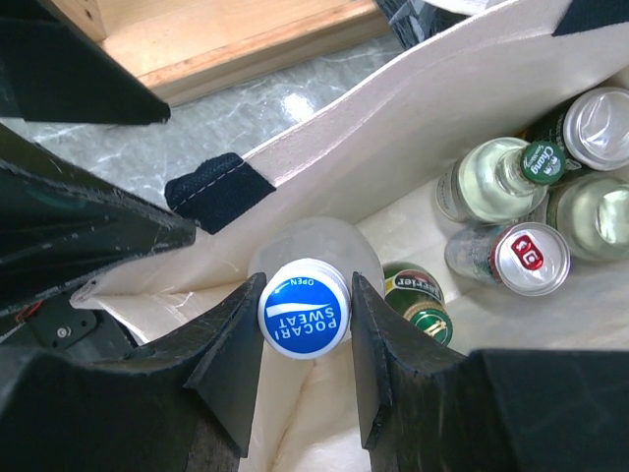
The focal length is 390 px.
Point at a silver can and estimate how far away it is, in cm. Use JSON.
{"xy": [523, 256], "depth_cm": 26.6}
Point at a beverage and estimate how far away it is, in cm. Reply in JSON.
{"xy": [501, 181], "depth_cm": 26.1}
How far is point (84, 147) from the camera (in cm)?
43.1
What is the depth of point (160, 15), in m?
0.423
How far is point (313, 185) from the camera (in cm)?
19.6
